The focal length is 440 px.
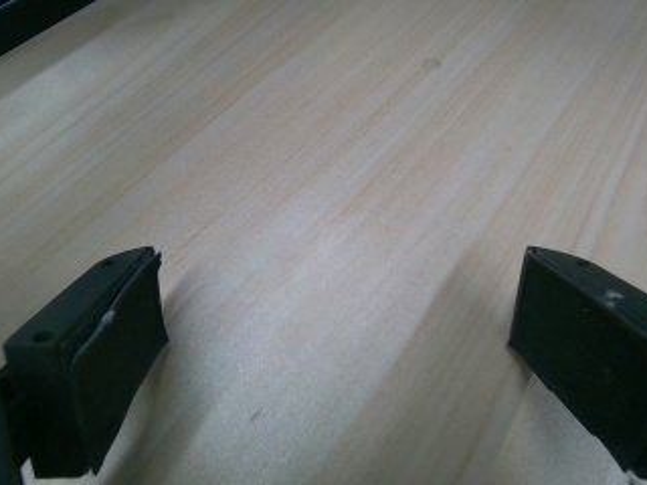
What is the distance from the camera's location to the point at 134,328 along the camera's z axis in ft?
0.251

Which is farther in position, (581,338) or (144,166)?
(144,166)

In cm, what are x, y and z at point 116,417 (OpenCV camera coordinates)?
(-3.5, 2.9, 7.0)

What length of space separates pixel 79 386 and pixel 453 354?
7.7 centimetres

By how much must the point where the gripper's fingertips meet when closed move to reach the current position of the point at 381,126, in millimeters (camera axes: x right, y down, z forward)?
(15, -43, 20)

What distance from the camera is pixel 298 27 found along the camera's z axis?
15.4cm

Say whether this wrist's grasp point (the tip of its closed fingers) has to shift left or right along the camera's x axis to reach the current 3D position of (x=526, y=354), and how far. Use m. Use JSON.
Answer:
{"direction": "right", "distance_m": 0.042}

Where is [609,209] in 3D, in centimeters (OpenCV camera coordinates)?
(7.7, -0.9, 12.4)

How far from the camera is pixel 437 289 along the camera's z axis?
0.110m

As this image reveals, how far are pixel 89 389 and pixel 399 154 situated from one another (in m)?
0.099

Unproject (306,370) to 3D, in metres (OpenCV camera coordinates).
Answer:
(-0.004, 0.029, 0.098)

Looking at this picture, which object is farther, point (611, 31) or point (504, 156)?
point (611, 31)

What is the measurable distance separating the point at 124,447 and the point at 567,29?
18.9 cm

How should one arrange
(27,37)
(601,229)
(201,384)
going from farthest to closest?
(27,37) > (601,229) > (201,384)

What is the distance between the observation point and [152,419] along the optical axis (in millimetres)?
91

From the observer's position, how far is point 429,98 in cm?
14.1

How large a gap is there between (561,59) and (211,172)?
0.123 m

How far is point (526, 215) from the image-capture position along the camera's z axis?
12.1 centimetres

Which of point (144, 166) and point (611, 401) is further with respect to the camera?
point (144, 166)

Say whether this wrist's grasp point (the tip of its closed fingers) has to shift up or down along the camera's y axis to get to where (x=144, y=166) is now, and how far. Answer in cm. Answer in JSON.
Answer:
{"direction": "up", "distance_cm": 2.9}

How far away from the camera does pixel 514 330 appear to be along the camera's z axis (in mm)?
102

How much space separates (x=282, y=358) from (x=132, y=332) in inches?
1.41

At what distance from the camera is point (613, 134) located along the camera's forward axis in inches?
5.41

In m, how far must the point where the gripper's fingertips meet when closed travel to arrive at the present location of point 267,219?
0.022

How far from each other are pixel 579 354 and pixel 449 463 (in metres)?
0.037

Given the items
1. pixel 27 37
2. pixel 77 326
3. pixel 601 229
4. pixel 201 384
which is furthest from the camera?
pixel 27 37

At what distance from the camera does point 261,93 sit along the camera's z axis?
0.452 ft
